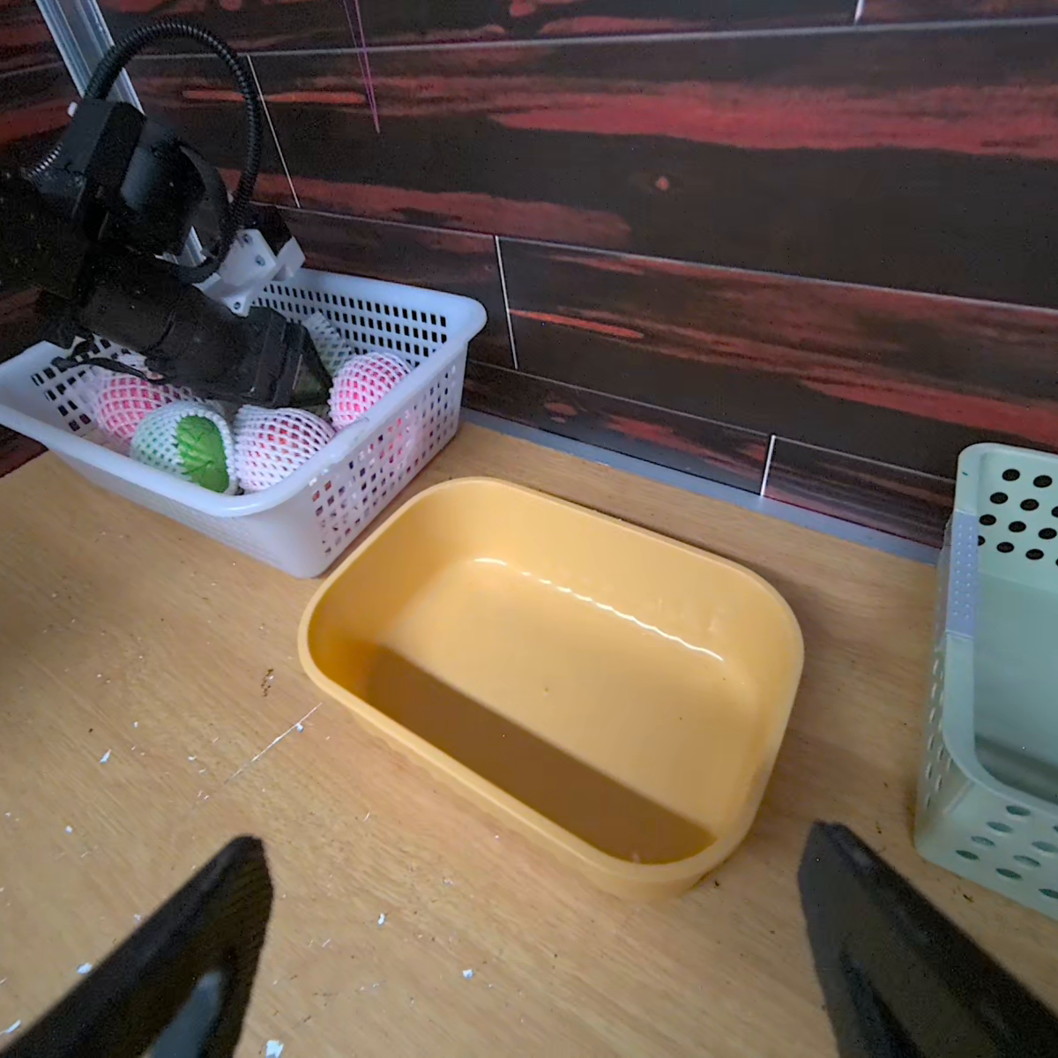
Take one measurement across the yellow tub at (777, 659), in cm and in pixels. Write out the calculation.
Actual span ≈ 16.6 cm
Edges: (472, 800), (653, 532)
Span in pixels = √((653 − 472)² + (800 − 532)²) = 323 px
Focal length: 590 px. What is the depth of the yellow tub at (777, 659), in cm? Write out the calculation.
Distance from the camera = focal length × actual span / span in pixels = 590 × 16.6 / 323 = 30.3 cm
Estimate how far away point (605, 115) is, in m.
0.36
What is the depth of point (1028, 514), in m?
0.34
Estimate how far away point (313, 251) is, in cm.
58.4
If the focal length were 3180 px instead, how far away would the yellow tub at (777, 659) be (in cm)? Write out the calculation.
Distance from the camera = focal length × actual span / span in pixels = 3180 × 16.6 / 323 = 163.4 cm
